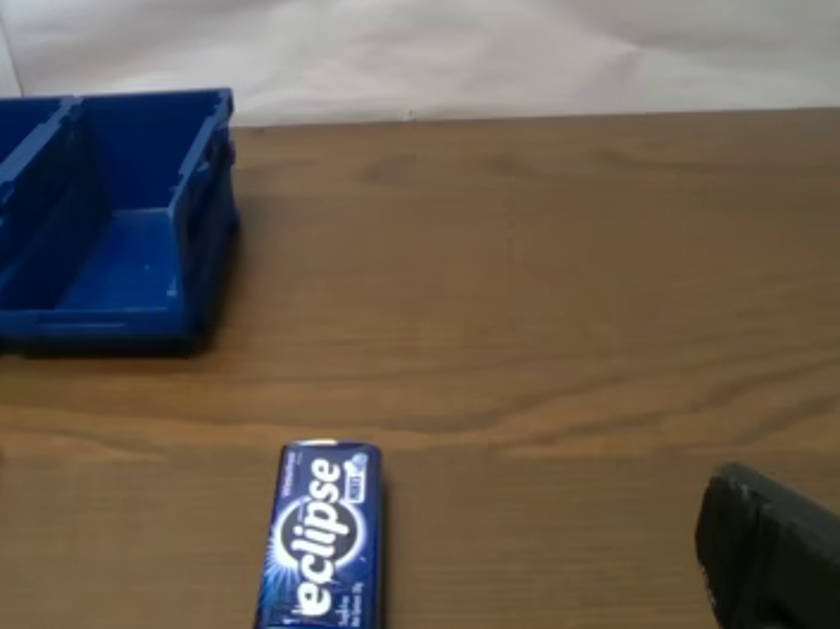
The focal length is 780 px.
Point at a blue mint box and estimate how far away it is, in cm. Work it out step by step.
Location: (322, 577)
Endpoints: (267, 543), (381, 543)
Apparent span = 381 - 267 = 114 px
Real span ~ 3.8 cm
Distance = focal length * real span / apparent span = 780 * 3.8 / 114 = 26.0 cm
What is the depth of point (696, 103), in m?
0.585
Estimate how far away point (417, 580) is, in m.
0.273
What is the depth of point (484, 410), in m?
0.342
